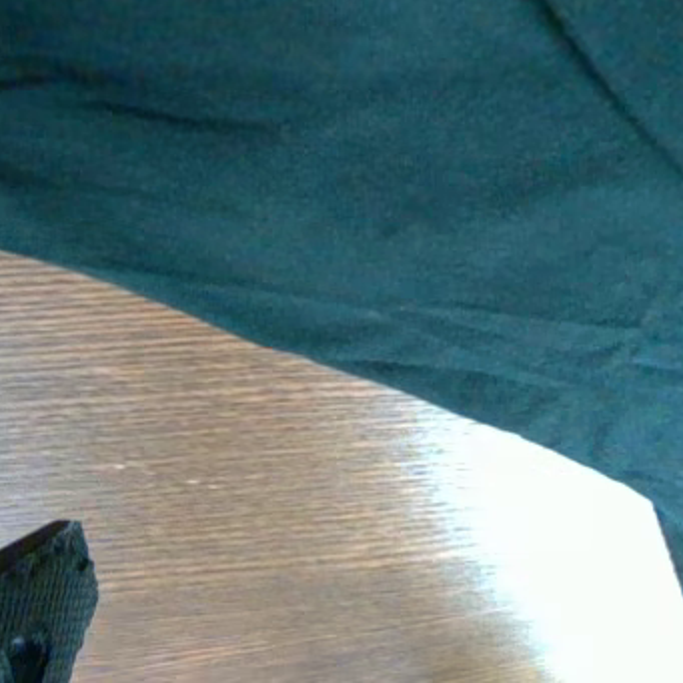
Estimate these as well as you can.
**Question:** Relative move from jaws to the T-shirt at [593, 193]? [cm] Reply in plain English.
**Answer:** The displacement from the fingertips to the T-shirt in the end-effector frame is 5.4 centimeters right, 2.8 centimeters up and 10.7 centimeters forward.

